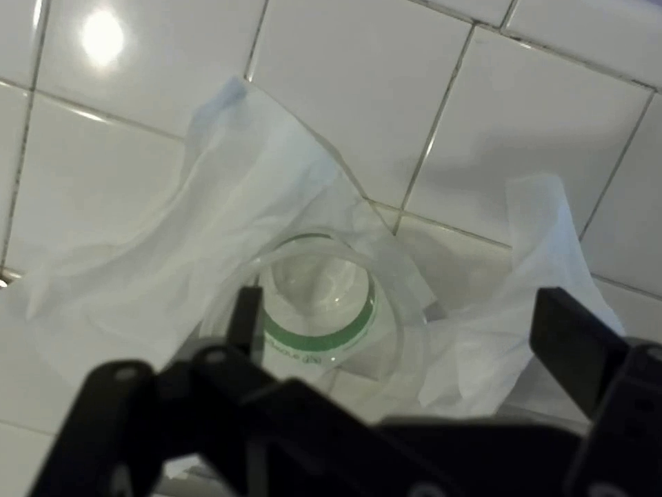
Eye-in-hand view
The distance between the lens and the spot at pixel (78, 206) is 300 millimetres.
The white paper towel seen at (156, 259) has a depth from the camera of 302 millimetres.
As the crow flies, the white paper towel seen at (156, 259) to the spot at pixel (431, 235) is 169 millimetres.
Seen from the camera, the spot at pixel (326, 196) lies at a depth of 295 millimetres.
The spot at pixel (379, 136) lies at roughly 297 millimetres from the camera.
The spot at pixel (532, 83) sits 292 millimetres from the camera.
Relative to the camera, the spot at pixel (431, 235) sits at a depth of 315 millimetres.
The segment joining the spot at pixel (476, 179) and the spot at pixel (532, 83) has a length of 60 millimetres.
